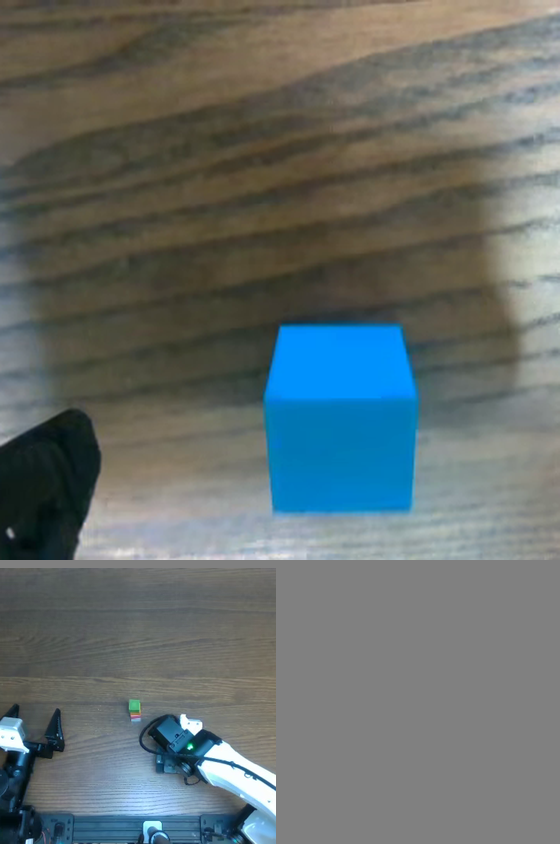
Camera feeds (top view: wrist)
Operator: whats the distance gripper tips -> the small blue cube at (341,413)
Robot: ~0.015 m
